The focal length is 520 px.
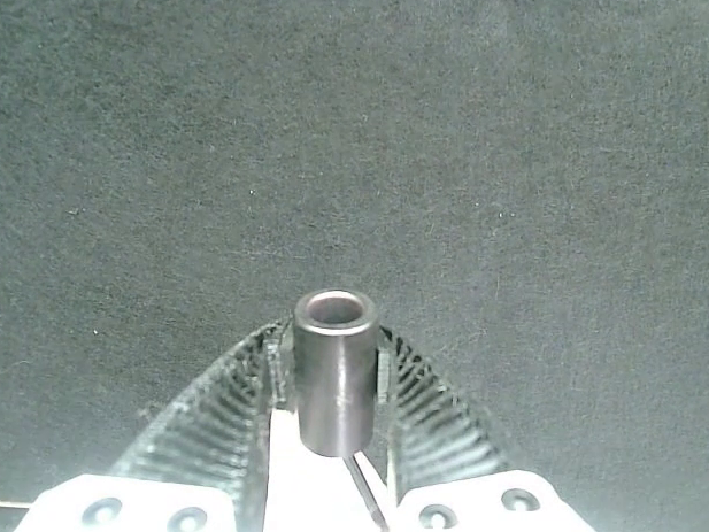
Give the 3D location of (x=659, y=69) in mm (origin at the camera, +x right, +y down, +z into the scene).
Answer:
(130, -84, 224)

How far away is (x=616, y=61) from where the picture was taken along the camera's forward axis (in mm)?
222

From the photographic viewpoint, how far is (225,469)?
87 millimetres

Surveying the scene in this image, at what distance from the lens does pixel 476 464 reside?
8.7 cm

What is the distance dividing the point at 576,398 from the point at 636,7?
177mm

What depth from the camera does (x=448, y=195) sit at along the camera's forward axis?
9.01 inches

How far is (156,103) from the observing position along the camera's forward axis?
0.694ft

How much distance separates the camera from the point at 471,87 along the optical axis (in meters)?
0.219

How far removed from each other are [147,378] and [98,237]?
0.220 feet

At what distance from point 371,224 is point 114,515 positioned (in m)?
0.169

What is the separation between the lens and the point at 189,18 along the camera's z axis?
0.205 meters

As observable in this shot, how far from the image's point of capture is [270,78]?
0.213 m

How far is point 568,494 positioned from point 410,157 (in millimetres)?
190

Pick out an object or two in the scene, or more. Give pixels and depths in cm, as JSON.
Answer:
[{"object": "dark sleeve", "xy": [336, 367], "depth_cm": 11.8}]

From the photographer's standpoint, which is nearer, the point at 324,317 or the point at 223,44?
the point at 324,317

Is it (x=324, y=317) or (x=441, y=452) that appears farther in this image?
(x=324, y=317)

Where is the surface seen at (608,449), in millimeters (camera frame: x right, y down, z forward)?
(127, 92, 267)
